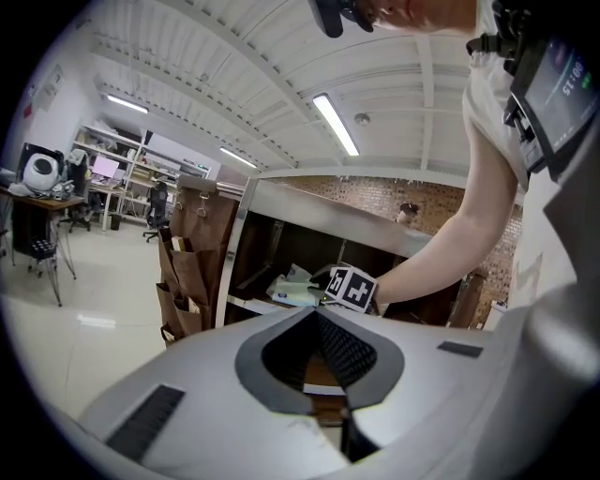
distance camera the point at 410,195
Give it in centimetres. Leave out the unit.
202.9
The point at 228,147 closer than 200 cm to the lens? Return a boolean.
False
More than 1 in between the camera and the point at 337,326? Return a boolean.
True
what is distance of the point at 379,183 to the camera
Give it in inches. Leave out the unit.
92.6
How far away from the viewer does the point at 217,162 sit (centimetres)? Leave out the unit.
334.1
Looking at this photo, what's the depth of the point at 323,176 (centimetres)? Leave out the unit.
300.5
